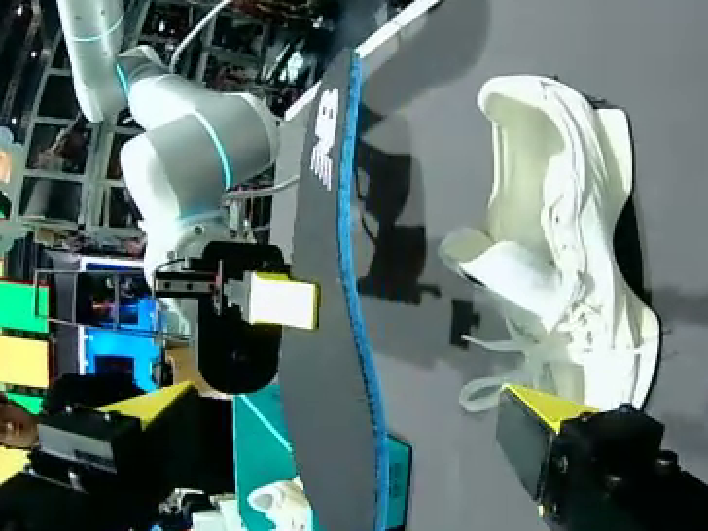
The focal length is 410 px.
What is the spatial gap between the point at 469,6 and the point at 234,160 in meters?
0.35

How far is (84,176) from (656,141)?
2.37m

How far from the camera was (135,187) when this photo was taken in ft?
1.25

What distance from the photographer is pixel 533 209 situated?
0.31 m

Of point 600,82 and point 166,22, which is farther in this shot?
point 166,22

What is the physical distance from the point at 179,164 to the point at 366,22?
2.29m

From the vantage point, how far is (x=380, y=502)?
0.15 metres

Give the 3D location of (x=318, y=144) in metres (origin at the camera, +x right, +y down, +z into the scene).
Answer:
(-0.019, -0.062, 0.205)

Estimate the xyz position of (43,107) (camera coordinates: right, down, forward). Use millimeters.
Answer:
(-1743, -843, 1686)

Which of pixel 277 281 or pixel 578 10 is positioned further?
pixel 578 10

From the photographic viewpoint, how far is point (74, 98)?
1.78m

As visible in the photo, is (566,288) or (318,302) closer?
(318,302)

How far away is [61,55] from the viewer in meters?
1.69

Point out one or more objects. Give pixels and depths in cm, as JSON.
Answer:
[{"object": "insole", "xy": [333, 343], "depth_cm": 17.8}, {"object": "shoe", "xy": [557, 247], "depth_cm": 21.7}]

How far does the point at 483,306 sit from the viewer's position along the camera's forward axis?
16.13 inches

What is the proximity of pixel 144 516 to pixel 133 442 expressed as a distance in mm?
20

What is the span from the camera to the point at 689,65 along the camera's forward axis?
21.0 centimetres

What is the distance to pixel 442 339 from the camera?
46.0 centimetres
